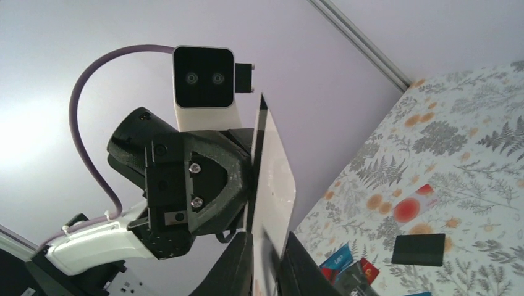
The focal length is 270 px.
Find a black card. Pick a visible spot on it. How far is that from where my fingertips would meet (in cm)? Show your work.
Where the fingertips would meet: pixel (268, 244), depth ≈ 9.5 cm
Black card: pixel (419, 249), depth ≈ 42.0 cm
Forward = object depth - fingertip depth = 42.0 - 9.5 = 32.5 cm
Right of the fingertips ≈ 24.8 cm
Down from the fingertips ≈ 12.5 cm
Straight-line distance = sqrt(forward^2 + right^2 + down^2) = sqrt(32.5^2 + 24.8^2 + 12.5^2) = 42.7 cm
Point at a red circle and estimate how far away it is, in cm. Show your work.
Position in the image: (408, 206)
Edge pixels: (396, 220), (417, 199)
Span in pixels = sqrt((417 - 396)^2 + (220 - 199)^2) = 30 px
Real span ≈ 5.4 cm
Distance from the camera = focal length * real span / span in pixels = 270 * 5.4 / 30 = 48.6 cm
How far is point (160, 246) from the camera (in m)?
0.291
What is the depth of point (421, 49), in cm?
65.3
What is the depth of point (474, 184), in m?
0.415
